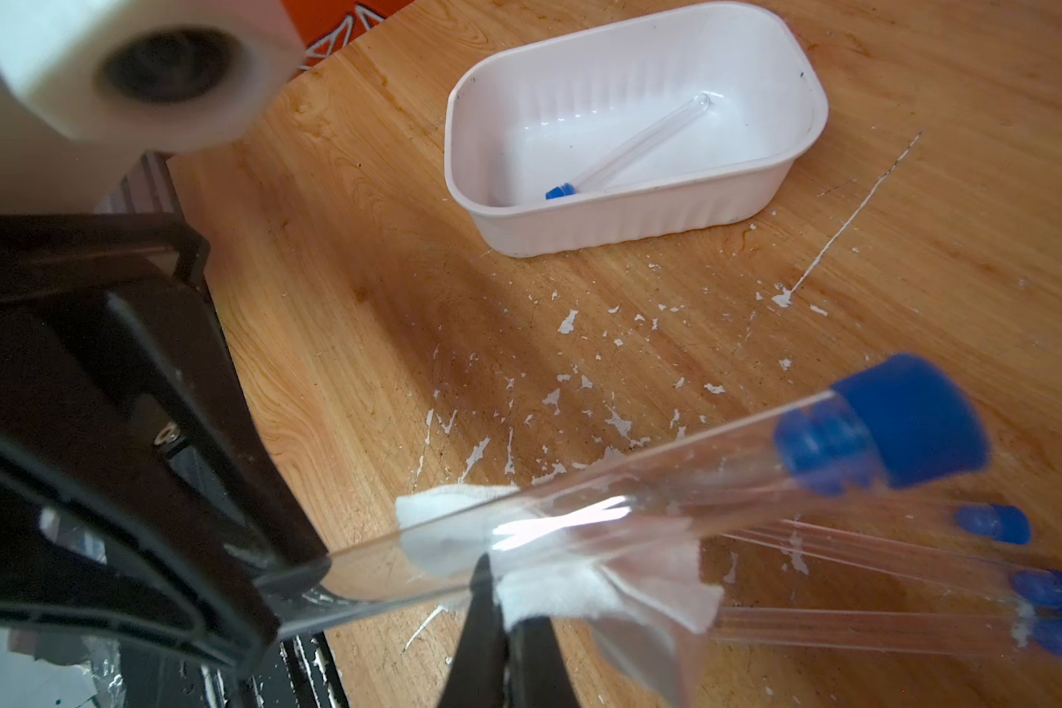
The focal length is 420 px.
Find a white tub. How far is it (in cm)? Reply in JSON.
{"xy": [551, 102], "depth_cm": 37.7}
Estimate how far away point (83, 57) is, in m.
0.058
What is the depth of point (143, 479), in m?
0.082
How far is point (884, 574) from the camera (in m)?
0.206
